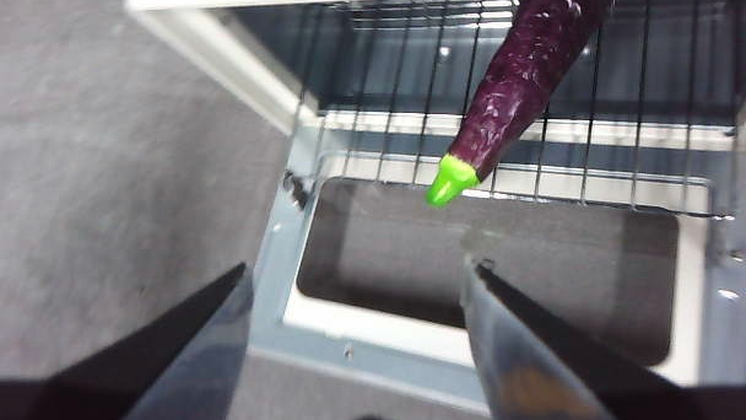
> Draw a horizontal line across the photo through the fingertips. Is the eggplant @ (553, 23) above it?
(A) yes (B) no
A
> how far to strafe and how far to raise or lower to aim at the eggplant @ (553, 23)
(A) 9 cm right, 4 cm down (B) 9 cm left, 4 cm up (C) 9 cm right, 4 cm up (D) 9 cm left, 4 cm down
C
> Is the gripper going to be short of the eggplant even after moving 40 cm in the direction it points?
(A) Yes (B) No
B
